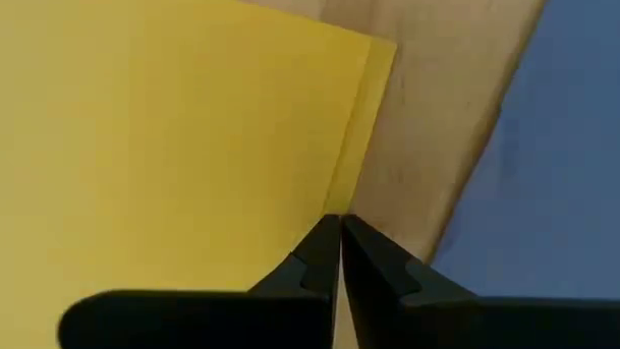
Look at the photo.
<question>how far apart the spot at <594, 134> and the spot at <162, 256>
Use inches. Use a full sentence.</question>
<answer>Between the spot at <594, 134> and the spot at <162, 256>, the distance is 5.7 inches.</answer>
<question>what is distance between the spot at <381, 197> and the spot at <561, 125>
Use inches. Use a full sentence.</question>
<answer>Measured in 3D, the distance from the spot at <381, 197> to the spot at <561, 125> is 2.2 inches.</answer>
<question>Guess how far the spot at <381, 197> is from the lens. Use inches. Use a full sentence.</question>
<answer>The spot at <381, 197> lies at roughly 4.2 inches from the camera.</answer>
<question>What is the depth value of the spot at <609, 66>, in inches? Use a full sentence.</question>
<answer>The spot at <609, 66> appears at a camera distance of 3.5 inches.</answer>
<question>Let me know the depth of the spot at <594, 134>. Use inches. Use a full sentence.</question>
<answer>The spot at <594, 134> appears at a camera distance of 3.6 inches.</answer>
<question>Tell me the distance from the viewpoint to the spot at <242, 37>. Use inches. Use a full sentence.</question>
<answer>Judging by eye, the spot at <242, 37> is 3.9 inches from the camera.</answer>
